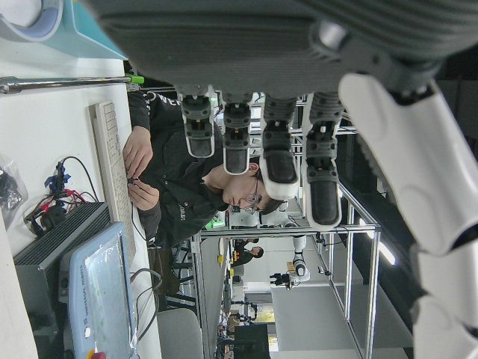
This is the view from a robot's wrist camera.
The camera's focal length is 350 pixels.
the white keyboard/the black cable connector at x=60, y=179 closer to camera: the black cable connector
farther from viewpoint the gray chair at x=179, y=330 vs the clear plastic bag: the gray chair
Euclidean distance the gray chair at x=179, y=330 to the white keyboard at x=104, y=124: 0.88 m
